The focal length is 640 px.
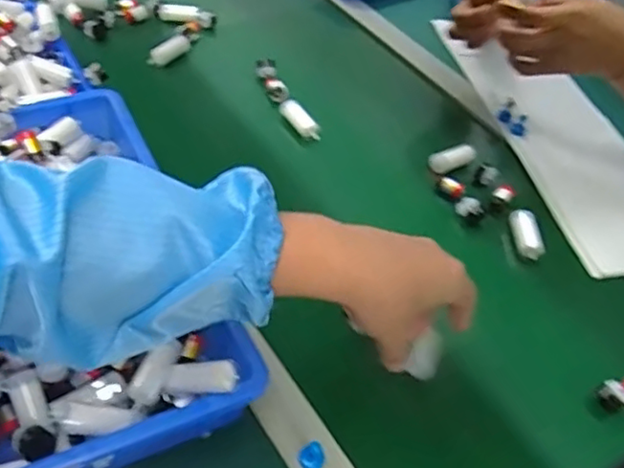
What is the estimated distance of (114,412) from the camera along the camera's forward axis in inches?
16.30

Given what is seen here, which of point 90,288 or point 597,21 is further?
point 597,21

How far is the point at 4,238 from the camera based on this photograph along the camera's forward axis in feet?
0.98

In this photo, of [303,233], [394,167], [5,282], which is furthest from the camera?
[394,167]

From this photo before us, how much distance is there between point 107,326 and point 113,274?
39 mm

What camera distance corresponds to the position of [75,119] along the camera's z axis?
2.010ft

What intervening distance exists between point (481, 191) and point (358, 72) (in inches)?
12.57

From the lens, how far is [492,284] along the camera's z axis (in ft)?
2.08

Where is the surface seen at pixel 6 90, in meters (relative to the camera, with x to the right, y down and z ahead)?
(-0.326, -0.153, 0.659)

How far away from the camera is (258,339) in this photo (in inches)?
18.08

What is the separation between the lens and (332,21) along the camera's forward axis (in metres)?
0.96

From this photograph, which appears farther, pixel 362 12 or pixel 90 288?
pixel 362 12

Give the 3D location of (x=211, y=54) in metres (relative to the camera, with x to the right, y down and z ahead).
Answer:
(-0.137, -0.247, 0.866)

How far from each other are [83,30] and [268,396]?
583 millimetres

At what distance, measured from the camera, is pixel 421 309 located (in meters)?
0.43

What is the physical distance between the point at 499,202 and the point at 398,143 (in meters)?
0.26

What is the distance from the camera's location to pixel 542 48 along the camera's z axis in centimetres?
70.3

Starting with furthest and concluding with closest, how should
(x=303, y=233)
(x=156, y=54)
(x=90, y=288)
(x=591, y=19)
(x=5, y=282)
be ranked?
(x=156, y=54), (x=591, y=19), (x=303, y=233), (x=90, y=288), (x=5, y=282)

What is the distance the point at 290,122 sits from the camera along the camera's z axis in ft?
2.42

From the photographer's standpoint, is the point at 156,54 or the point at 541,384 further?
the point at 156,54

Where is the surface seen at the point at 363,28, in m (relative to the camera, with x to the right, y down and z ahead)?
(0.075, -0.305, 0.949)

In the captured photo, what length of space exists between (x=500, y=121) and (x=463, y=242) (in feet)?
0.72

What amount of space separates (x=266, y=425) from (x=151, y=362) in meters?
0.10
